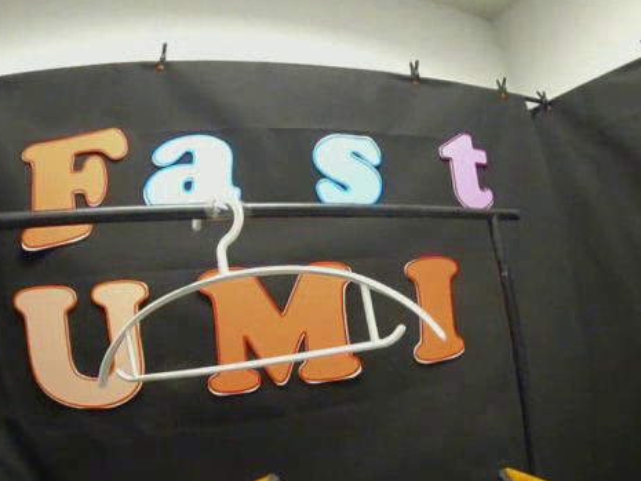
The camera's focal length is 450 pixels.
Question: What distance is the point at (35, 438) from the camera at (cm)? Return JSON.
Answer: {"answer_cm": 78.8}

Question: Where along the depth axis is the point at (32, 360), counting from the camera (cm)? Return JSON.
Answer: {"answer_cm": 84.0}

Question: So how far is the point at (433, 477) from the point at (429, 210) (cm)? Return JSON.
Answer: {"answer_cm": 84.8}

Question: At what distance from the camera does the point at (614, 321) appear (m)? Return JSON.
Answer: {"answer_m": 1.215}

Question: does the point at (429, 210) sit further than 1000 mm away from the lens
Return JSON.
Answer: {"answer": false}

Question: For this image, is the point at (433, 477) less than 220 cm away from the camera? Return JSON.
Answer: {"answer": true}

